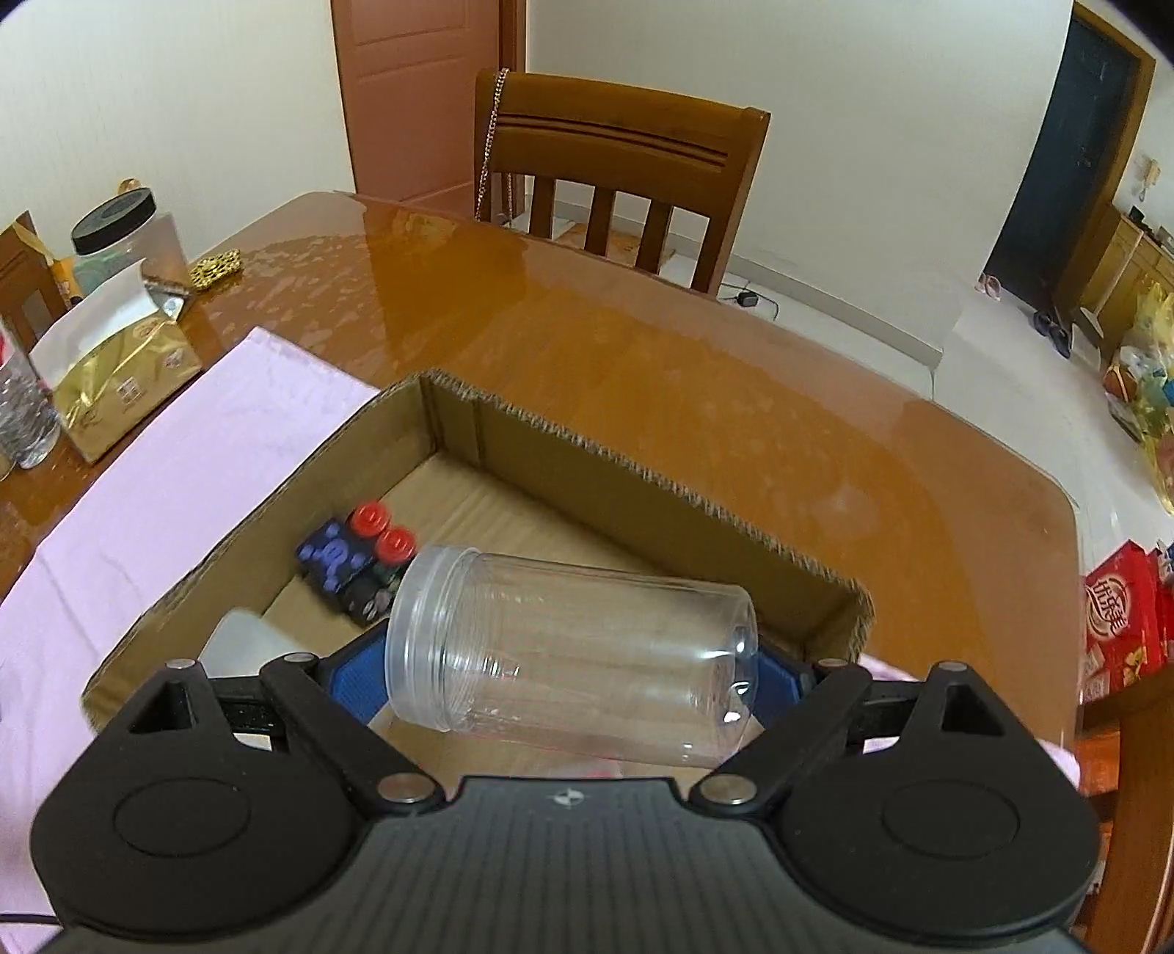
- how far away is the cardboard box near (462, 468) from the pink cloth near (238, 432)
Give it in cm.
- 18.2 cm.
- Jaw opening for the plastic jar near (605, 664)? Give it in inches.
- 1.8 in.
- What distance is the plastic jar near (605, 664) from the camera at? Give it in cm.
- 12.2 cm.
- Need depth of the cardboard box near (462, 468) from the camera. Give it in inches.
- 12.5 in.
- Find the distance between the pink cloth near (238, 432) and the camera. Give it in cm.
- 34.2 cm.
